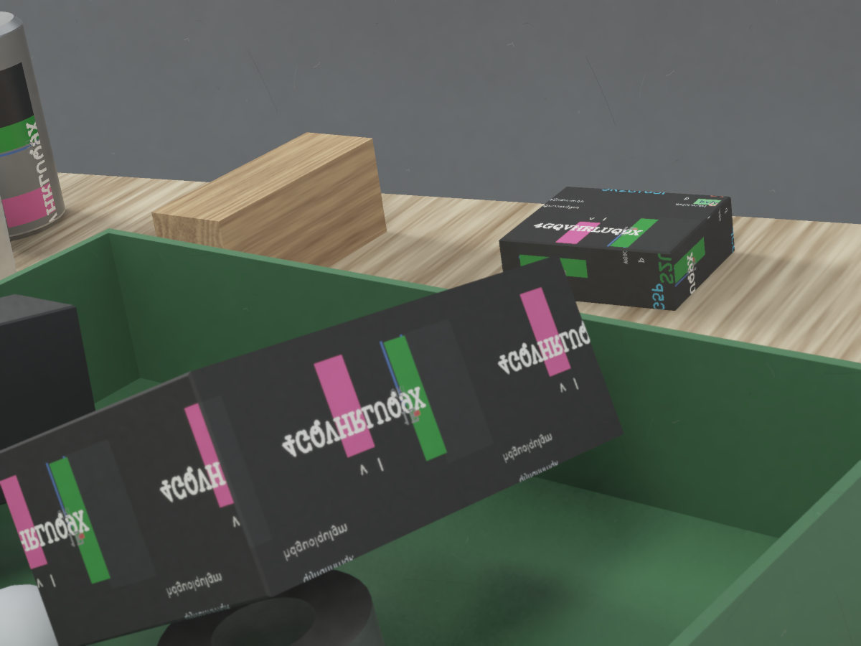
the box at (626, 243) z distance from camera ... 83.7 cm
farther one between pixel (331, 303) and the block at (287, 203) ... the block at (287, 203)
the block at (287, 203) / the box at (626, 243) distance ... 17.9 cm
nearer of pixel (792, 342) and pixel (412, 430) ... pixel (412, 430)
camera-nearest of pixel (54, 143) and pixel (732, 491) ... pixel (732, 491)
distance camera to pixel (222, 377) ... 48.2 cm
